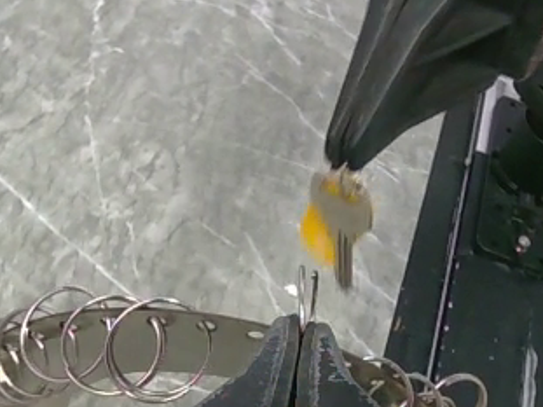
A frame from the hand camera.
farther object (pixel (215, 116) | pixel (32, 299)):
pixel (215, 116)
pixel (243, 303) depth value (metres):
0.45
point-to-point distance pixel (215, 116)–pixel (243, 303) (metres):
0.18
